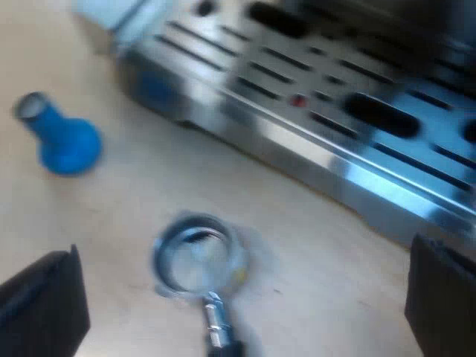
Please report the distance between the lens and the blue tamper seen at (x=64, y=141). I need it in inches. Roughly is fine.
Estimated at 14 in.
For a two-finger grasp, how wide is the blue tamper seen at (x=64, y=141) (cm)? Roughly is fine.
4 cm, roughly.
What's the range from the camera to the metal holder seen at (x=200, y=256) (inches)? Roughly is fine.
13 in, roughly.
